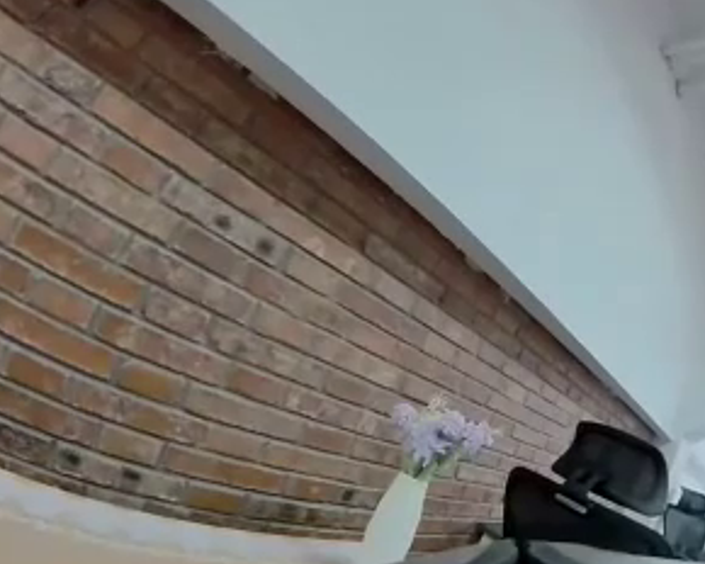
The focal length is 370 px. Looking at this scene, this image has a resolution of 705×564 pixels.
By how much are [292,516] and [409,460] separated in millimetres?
410

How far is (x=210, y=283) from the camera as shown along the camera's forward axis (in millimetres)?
701

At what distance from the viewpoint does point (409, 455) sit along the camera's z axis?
1.696 feet

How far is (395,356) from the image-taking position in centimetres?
86.2

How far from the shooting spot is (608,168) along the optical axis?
99.3cm

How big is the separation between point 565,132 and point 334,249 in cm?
69.1

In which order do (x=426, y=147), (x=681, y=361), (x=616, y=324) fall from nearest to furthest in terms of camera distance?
(x=426, y=147)
(x=616, y=324)
(x=681, y=361)

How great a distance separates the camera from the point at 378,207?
0.829 meters

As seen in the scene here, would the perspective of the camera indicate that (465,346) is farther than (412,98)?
Yes

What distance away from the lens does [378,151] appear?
0.690 metres

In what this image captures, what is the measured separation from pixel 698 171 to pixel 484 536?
2148 mm

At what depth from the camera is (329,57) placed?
0.621 m

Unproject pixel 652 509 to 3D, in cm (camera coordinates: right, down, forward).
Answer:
(65.6, 52.9, 54.2)

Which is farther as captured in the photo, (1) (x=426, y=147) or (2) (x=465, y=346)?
(2) (x=465, y=346)

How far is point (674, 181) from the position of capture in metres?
1.256

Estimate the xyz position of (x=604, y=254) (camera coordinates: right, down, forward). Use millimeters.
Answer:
(787, -125, 1008)

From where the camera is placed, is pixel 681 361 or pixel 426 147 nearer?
pixel 426 147

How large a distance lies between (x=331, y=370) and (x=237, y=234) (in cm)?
32.2

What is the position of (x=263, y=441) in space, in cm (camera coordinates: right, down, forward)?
(-19.3, 30.5, 73.8)

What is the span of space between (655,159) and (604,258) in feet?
2.007

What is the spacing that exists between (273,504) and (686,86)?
87.72 inches

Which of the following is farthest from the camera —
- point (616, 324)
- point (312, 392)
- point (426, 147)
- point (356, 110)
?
point (616, 324)

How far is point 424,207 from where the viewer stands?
2.579 feet
